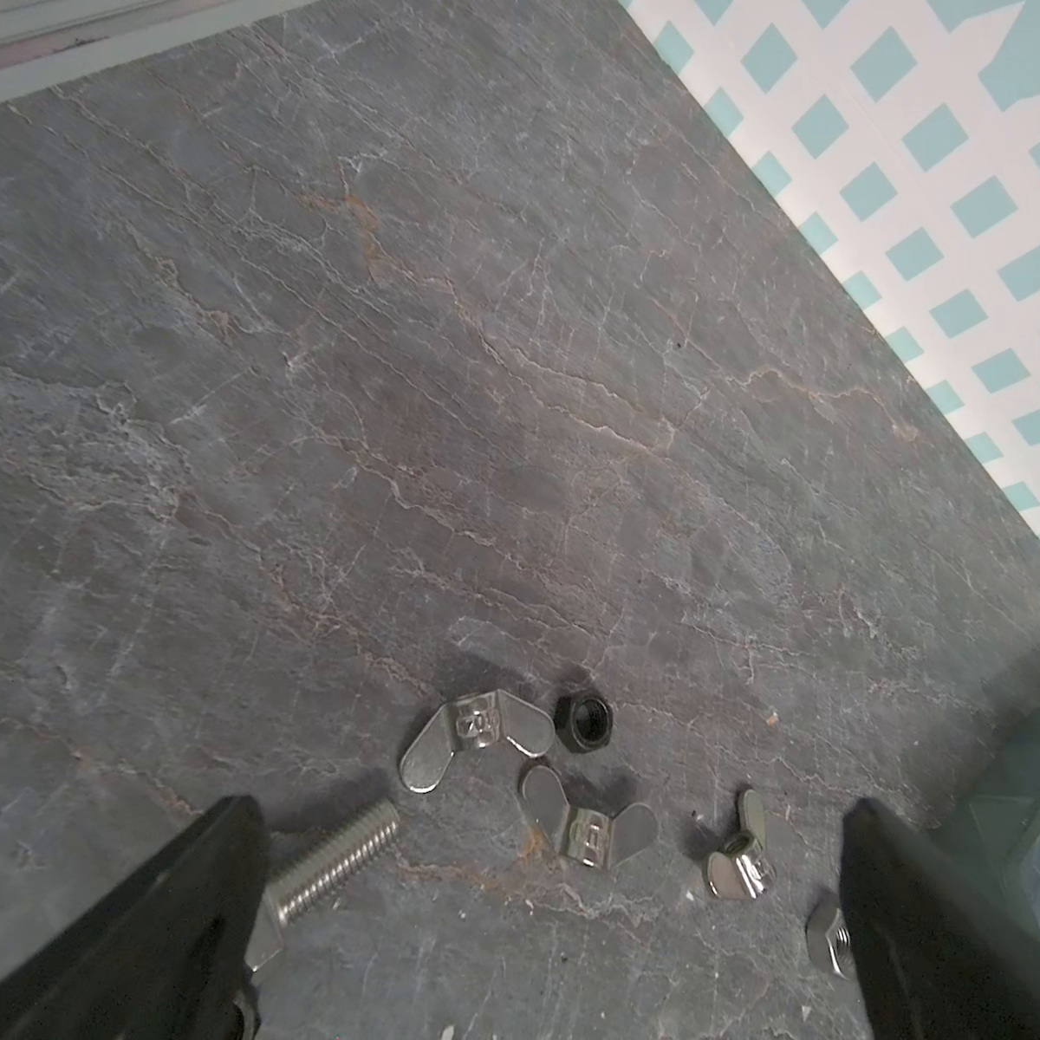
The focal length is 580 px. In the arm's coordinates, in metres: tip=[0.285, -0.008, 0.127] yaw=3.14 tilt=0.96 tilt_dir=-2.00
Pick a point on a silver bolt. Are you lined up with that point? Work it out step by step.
Silver bolt: at (305, 882)
Where the gripper would land if it went straight down: (354, 794)
Offset right in the image ~ -0.015 m
Offset up in the image ~ -0.020 m
Image right, in the arm's axes = (cos(yaw), sin(yaw)) = (cos(3.14), sin(3.14)) = (-1.000, 0.002)
Image up, in the arm's axes = (-sin(yaw), cos(yaw)) = (-0.002, -1.000)
Move = offset right * image right + offset up * image up = -0.015 * (-1.000, 0.002) + (-0.020) * (-0.002, -1.000) = (0.015, 0.020) m
Goal = tip + move = (0.285, -0.008) + (0.015, 0.020) = (0.300, 0.012) m
Distance to move = sqrt(0.015**2 + 0.020**2) = 0.025 m
Lined up (within 0.02 m)? 0.025 >= 0.02, so no
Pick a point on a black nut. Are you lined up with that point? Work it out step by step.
Black nut: at (582, 720)
Where the gripper would land if it went straight down: (354, 794)
Offset right in the image ~ 0.089 m
Offset up in the image ~ 0.023 m
Image right, in the arm's axes = (cos(yaw), sin(yaw)) = (cos(3.14), sin(3.14)) = (-1.000, 0.002)
Image up, in the arm's axes = (-sin(yaw), cos(yaw)) = (-0.002, -1.000)
Move = offset right * image right + offset up * image up = 0.089 * (-1.000, 0.002) + 0.023 * (-0.002, -1.000) = (-0.089, -0.023) m
Goal = tip + move = (0.285, -0.008) + (-0.089, -0.023) = (0.196, -0.031) m
Distance to move = sqrt((-0.089)**2 + (-0.023)**2) = 0.092 m
Lined up (within 0.02 m)? 0.092 >= 0.02, so no
